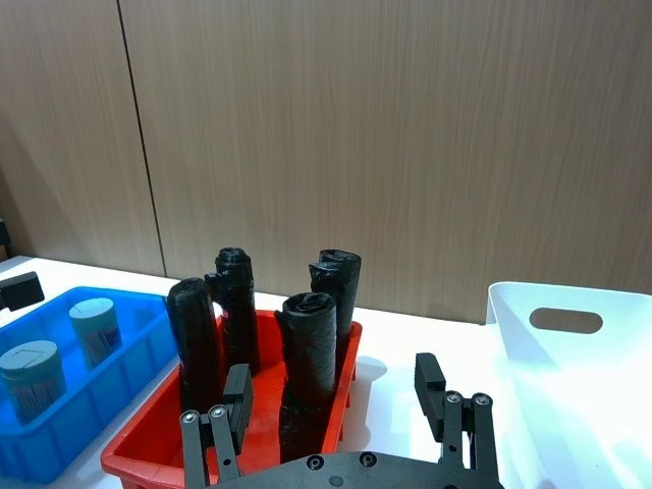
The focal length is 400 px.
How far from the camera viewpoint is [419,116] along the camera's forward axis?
533mm

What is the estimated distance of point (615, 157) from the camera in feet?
1.57

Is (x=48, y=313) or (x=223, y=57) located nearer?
(x=48, y=313)

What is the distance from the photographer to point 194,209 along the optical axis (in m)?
0.70

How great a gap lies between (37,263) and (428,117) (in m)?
0.83

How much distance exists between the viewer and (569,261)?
0.54m

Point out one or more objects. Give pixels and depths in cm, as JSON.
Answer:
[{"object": "cotton swabs", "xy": [97, 328], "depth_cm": 48.5}]

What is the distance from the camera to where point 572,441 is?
40.9 cm

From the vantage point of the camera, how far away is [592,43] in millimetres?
448

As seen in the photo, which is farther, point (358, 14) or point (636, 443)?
point (358, 14)

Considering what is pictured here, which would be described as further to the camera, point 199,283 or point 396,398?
point 396,398

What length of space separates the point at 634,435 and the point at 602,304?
0.14 m

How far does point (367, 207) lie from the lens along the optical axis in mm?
600

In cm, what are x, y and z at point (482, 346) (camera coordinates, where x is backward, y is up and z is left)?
(-56.0, -14.3, -22.2)

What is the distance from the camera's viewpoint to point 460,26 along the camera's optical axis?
1.579ft

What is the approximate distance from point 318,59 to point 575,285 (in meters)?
0.47

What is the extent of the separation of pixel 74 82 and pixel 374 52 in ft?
1.69

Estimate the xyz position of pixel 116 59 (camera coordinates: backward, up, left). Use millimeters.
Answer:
(-640, 299, 333)
